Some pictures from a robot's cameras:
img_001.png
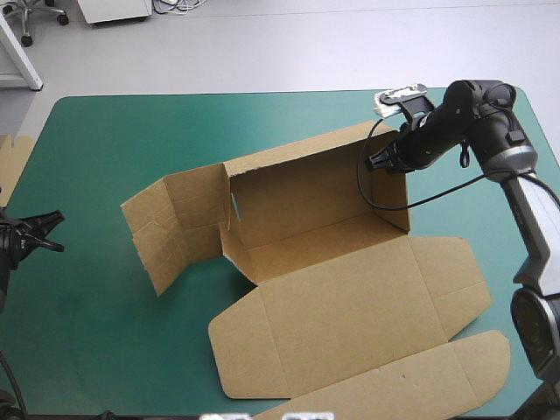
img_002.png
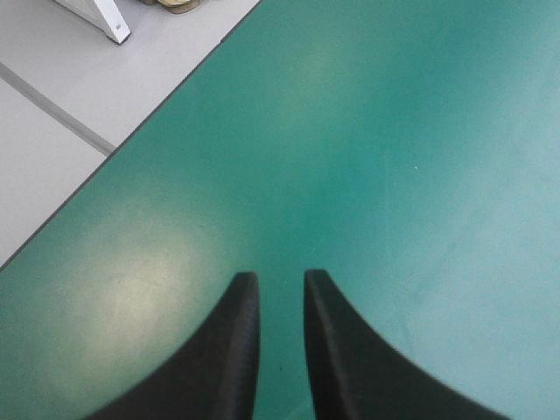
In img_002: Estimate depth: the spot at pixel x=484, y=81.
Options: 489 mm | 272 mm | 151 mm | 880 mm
272 mm
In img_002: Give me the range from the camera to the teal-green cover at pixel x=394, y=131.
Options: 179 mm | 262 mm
262 mm
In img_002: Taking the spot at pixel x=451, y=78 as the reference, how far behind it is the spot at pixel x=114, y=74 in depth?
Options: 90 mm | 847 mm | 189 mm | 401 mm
847 mm
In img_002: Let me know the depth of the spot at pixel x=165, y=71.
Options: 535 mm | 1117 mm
1117 mm
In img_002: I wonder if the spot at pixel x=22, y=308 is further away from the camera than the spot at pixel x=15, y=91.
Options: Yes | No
No
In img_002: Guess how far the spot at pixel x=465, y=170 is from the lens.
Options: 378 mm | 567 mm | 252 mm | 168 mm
252 mm
